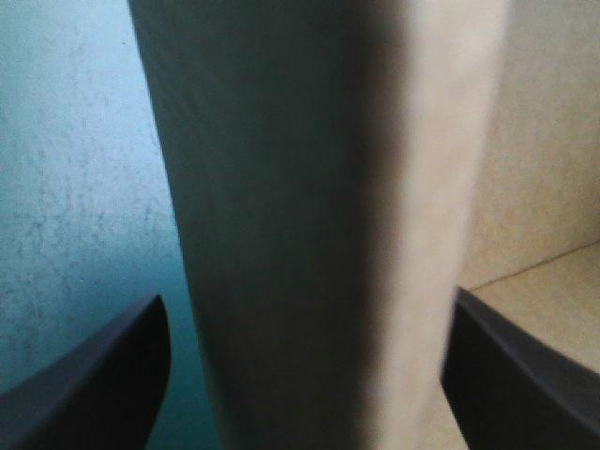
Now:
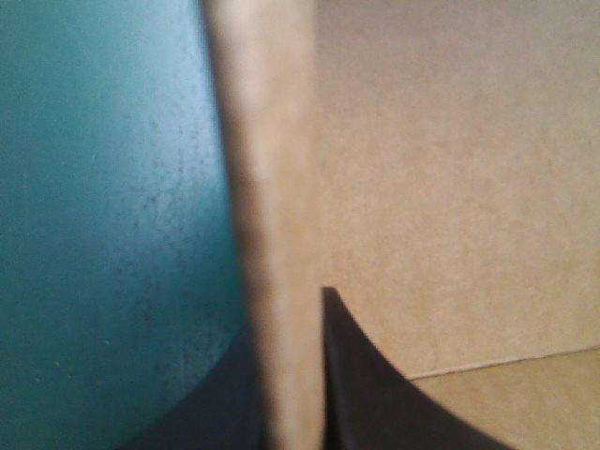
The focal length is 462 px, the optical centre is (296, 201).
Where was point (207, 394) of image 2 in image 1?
on the gripper
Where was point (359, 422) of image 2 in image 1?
on the gripper
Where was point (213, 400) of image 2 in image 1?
on the gripper
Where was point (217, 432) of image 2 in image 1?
on the gripper
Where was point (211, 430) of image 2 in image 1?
on the gripper
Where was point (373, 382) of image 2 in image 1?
on the gripper
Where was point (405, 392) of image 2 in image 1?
on the gripper
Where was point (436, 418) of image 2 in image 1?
on the gripper
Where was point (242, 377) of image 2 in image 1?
on the gripper
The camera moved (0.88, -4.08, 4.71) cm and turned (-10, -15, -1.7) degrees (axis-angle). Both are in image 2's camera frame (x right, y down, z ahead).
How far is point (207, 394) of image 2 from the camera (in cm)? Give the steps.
Match in image 1: it moves with the camera, so can't triangulate
Depth by eye ≈ 7.3 cm
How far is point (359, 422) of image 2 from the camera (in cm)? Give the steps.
Match in image 1: it moves with the camera, so can't triangulate
Depth by eye ≈ 6.3 cm
